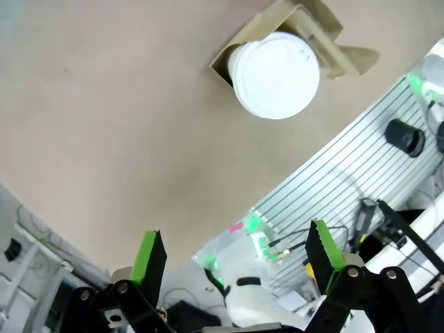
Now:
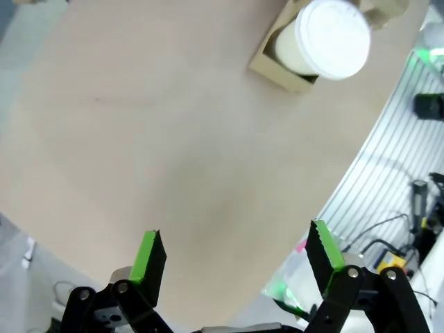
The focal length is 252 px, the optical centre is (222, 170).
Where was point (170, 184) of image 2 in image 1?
[116, 157]
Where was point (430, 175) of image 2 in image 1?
[378, 201]
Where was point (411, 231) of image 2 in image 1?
[348, 241]
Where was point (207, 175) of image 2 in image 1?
[149, 155]
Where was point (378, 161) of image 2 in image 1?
[331, 170]
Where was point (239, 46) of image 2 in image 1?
[205, 41]
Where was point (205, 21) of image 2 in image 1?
[178, 8]
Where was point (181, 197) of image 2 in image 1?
[124, 169]
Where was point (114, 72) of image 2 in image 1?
[83, 45]
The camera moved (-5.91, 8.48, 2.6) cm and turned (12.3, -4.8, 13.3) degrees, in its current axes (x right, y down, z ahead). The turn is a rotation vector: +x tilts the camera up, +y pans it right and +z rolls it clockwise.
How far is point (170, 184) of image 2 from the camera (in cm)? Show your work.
Same point in image 1: (116, 157)
Lens distortion: too large to triangulate
Estimated depth ≈ 40.6 cm
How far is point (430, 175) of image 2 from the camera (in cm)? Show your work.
Same point in image 1: (378, 201)
Lens distortion: too large to triangulate
Estimated depth ≈ 50.0 cm
